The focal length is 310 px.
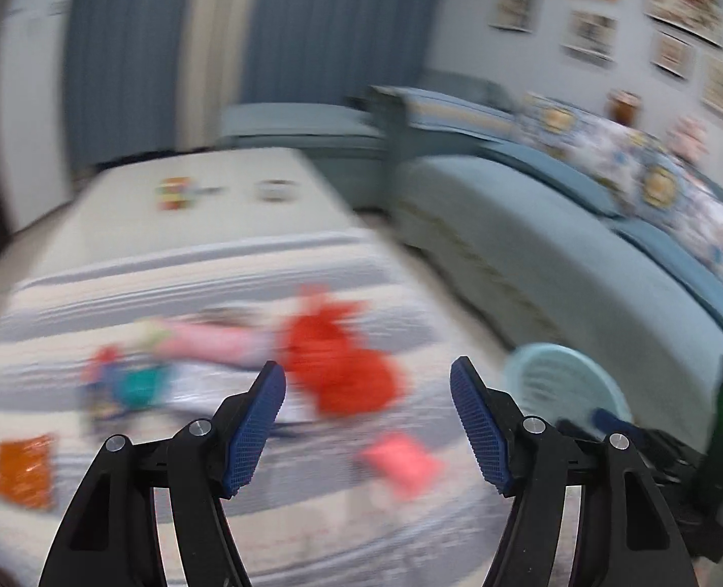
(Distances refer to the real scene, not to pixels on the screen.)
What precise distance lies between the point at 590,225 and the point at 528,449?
101.3cm

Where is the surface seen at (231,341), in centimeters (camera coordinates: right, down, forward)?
(-12.1, 4.5, 27.1)

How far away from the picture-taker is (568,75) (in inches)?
44.34

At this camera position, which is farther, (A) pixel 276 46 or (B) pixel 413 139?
(A) pixel 276 46

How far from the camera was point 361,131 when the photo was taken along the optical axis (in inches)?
49.59

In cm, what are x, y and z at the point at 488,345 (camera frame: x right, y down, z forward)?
(41.1, 17.0, 94.9)

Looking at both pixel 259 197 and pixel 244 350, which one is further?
pixel 259 197

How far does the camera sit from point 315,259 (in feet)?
1.582

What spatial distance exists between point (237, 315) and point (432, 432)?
22.1 cm

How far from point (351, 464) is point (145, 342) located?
223 mm

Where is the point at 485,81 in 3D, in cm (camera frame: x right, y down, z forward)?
(78.4, -135.1, 154.6)

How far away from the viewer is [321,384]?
243 millimetres

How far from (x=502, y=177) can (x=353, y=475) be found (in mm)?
1080

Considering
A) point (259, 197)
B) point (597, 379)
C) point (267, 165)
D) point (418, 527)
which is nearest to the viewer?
point (418, 527)

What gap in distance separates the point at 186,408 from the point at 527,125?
64.90 inches

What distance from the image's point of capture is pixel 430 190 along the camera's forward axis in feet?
3.603

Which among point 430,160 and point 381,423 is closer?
point 381,423

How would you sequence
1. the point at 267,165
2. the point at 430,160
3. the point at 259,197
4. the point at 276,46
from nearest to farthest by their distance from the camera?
the point at 259,197 → the point at 267,165 → the point at 430,160 → the point at 276,46

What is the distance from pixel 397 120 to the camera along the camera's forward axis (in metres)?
1.184

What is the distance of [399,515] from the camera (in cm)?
20.8

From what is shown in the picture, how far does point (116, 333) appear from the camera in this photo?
296 millimetres

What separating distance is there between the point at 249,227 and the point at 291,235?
8.4 cm

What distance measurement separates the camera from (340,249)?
0.514 meters
